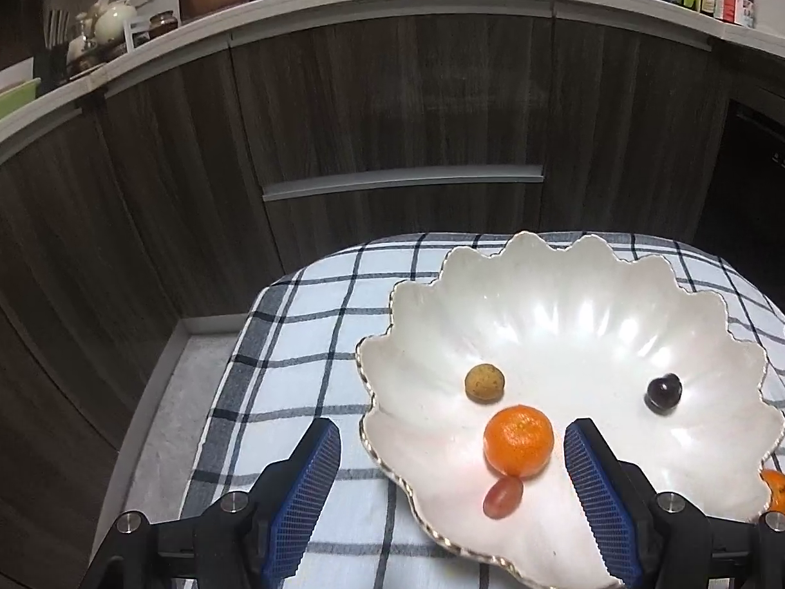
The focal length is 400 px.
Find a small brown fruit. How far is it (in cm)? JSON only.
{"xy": [486, 383], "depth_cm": 27.0}
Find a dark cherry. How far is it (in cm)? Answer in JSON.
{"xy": [664, 394], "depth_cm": 25.7}
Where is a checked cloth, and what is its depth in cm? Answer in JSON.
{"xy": [302, 348], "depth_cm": 32.5}
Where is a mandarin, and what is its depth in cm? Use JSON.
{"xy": [519, 441], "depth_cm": 22.1}
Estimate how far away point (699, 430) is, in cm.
24.3
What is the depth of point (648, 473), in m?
0.23
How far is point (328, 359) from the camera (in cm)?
31.7
